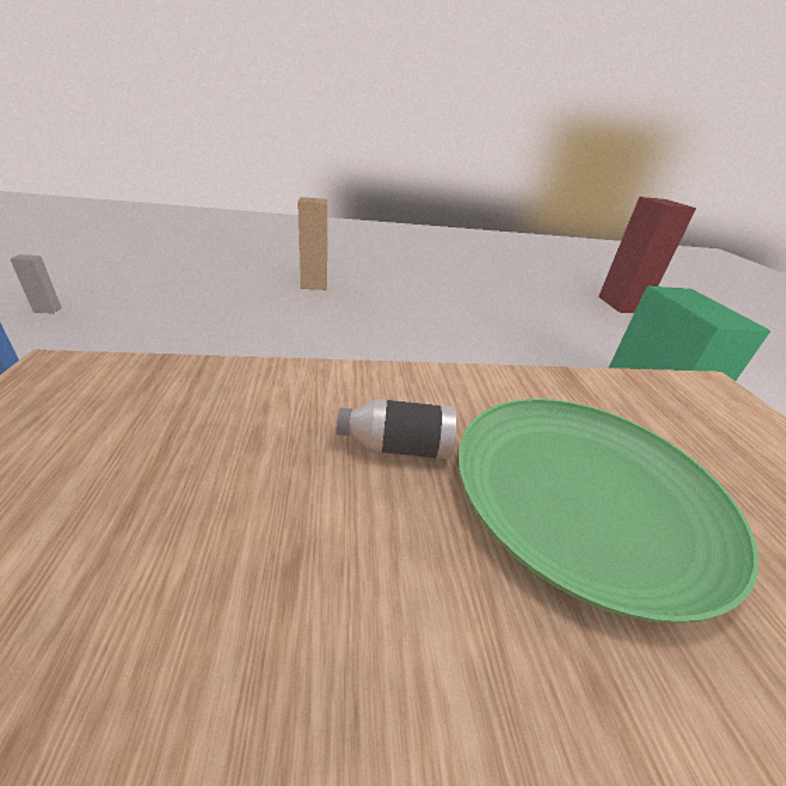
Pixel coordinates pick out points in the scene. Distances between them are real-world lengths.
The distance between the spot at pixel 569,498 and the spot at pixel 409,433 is 7.0 inches.
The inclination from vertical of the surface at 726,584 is 55 degrees.
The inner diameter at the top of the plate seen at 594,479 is 10.6 inches.
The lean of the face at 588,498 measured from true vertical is 90 degrees.
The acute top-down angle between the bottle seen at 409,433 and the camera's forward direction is 89 degrees.
